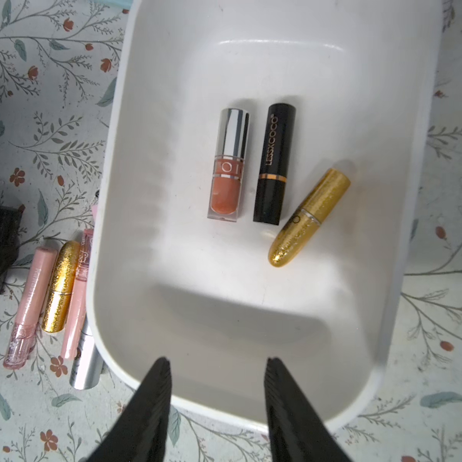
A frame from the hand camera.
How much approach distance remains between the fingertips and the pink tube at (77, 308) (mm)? ~104 mm
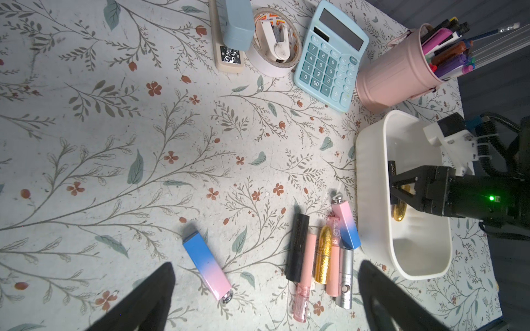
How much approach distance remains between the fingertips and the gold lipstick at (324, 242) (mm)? ~131 mm
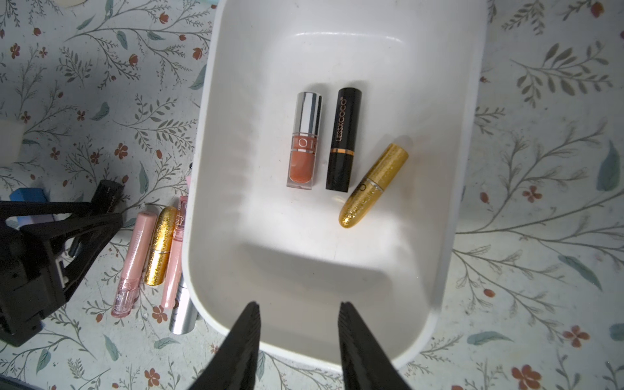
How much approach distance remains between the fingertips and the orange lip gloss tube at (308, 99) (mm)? ~133 mm
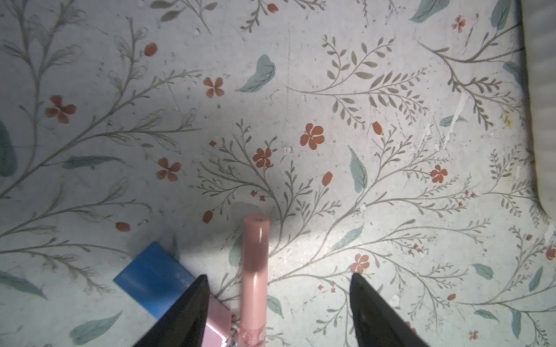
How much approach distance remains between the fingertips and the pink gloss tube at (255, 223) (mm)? ~33 mm
